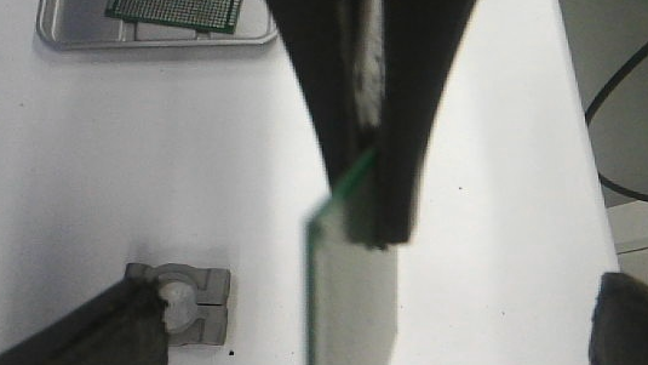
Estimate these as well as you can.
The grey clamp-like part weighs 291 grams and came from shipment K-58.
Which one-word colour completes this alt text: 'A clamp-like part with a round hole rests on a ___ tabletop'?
White

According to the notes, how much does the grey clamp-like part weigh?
The grey clamp-like part weighs 291 grams.

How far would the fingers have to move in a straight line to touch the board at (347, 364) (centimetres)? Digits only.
1

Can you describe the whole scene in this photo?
A thin, flat panel with a green edge stands out in the middle, touching two dark prongs that reach down from the top. Behind it, a grey clamp-like part and a metal tray holding a green gridded board rest on a white surface. Blurry dark jaws show at the lower left and right, and a black cable curves along the right side.

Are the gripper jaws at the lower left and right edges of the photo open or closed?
The gripper is open, with its two dark jaws far apart.

